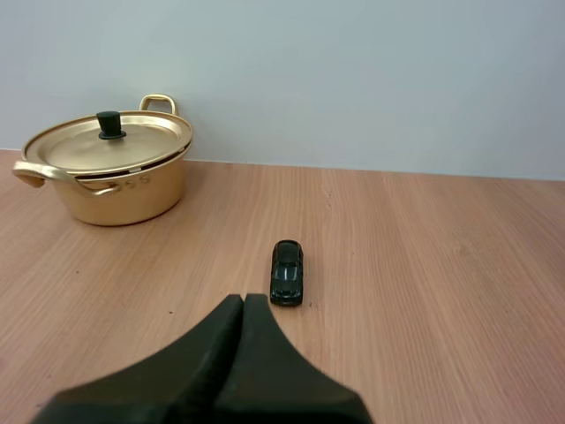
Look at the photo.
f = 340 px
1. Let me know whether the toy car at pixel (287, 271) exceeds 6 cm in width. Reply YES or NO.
NO
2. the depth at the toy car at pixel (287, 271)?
The camera is 28.3 cm from the toy car at pixel (287, 271).
